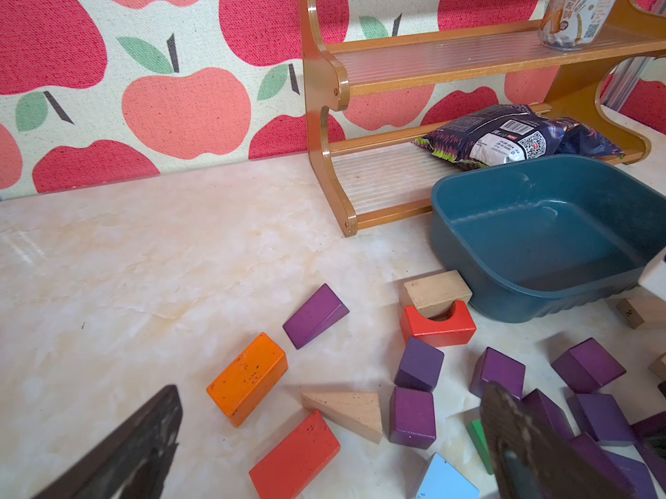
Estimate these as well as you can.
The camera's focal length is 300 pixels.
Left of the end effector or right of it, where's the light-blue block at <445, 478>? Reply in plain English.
It's right for the light-blue block at <445, 478>.

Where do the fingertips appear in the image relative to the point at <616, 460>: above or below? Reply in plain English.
The fingertips appear above the point at <616, 460> in the image.

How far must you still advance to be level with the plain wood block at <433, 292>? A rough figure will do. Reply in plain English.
Close to 0.17 m.

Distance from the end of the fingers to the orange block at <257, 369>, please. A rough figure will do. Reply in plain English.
Looks like 0.16 m.

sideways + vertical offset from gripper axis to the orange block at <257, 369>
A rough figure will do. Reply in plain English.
It's 0.06 m left and 0.11 m down in the gripper's frame.

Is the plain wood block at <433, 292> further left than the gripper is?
No.

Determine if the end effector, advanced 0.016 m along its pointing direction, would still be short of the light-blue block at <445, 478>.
Yes.

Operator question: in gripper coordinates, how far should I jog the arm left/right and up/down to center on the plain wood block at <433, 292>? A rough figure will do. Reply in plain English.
Go 0.10 m right and 0.09 m down.

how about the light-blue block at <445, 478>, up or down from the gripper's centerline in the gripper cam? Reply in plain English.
Down, in its own frame.

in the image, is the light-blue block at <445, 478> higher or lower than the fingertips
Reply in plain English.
In the image, the light-blue block at <445, 478> appears lower than the fingertips.

